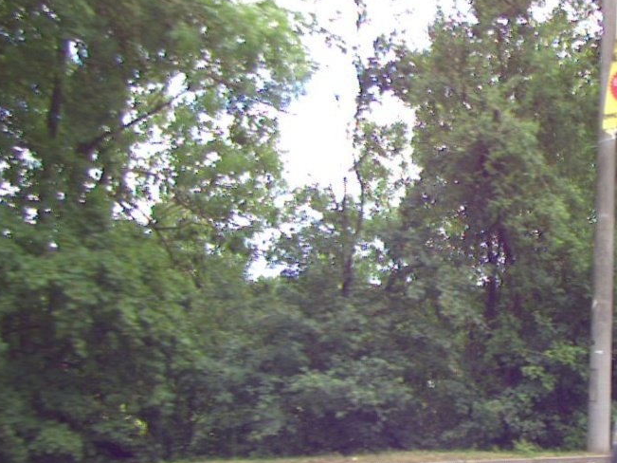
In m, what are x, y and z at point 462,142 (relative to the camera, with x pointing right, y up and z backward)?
(1.86, 1.02, -11.28)

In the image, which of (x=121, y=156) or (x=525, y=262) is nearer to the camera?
(x=525, y=262)

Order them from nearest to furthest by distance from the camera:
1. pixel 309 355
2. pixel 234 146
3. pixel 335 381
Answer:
1. pixel 335 381
2. pixel 309 355
3. pixel 234 146

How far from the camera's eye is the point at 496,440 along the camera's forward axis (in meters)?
12.9

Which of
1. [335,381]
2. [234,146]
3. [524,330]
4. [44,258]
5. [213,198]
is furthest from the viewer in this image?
[234,146]

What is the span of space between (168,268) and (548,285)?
5.29 meters

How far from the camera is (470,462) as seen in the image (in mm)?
10443

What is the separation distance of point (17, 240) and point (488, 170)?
5.78 meters

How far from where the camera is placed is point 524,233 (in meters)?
12.8

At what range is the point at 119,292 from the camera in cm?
1017

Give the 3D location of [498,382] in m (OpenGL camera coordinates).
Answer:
(2.81, -2.14, -13.54)

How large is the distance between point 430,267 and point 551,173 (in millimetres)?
2326

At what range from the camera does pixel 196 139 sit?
17.8 m

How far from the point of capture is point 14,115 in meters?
11.4

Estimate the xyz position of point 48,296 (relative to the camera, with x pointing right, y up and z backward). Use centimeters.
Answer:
(-314, -79, -1179)

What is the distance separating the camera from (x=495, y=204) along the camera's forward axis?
12.2 m

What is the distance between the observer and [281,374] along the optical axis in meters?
11.5

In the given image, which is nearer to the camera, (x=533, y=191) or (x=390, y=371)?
(x=390, y=371)

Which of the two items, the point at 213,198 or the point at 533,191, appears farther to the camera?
the point at 213,198

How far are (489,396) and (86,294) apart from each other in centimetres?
538

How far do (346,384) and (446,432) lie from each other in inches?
110

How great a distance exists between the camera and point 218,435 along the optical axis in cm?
1368

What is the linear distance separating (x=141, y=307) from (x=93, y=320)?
1.07m
